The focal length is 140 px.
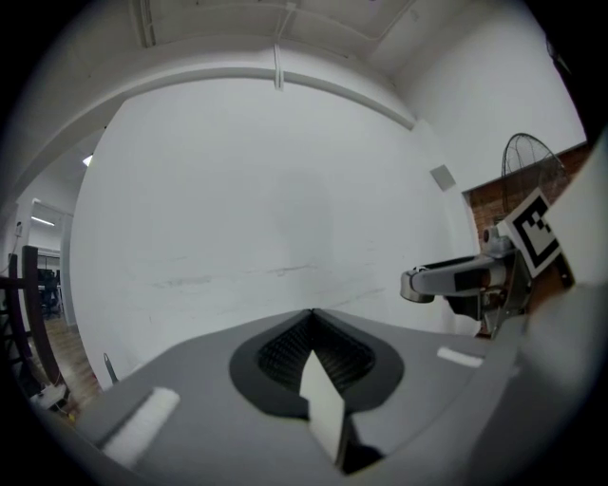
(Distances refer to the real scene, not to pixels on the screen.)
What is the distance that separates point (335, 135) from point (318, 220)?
0.481 metres

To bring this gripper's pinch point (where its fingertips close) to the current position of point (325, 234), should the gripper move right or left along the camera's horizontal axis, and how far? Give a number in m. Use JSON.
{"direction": "right", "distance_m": 0.058}

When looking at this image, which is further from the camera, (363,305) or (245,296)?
(363,305)

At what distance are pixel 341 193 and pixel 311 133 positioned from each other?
0.322 m

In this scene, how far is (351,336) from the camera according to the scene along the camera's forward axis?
0.223 ft

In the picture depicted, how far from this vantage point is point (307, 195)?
0.500 m

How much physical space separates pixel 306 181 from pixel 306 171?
4.8 centimetres

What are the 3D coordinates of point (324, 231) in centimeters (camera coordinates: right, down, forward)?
(6.3, -3.6, 49.8)

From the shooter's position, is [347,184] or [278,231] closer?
[278,231]

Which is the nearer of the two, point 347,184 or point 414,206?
point 347,184

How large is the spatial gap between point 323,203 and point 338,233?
0.410ft

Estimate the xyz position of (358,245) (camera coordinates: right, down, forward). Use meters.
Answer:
(0.202, 0.015, 0.536)

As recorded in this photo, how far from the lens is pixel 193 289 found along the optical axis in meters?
0.340

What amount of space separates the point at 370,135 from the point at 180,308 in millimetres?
1207

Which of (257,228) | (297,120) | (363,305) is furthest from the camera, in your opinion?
(297,120)

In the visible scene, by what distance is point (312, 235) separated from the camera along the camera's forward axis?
1.576ft

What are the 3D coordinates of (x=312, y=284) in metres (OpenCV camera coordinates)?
(0.019, 0.139, 0.453)

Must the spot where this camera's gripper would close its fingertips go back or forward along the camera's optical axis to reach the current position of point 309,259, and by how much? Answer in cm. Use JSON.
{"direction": "forward", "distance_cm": 35.4}

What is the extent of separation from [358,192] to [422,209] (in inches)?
20.91

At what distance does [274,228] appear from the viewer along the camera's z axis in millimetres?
444

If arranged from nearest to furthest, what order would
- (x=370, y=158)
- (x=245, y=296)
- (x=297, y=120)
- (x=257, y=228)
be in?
(x=245, y=296) < (x=257, y=228) < (x=297, y=120) < (x=370, y=158)

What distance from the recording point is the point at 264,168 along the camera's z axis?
46.5 centimetres

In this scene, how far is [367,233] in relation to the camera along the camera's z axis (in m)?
0.560

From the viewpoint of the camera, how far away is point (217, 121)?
1.426 feet

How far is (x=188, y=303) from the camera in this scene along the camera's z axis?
1.078 ft

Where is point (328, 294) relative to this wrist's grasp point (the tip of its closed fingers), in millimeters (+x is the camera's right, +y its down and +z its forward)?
(66, 127, 355)

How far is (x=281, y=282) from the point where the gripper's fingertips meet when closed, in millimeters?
334
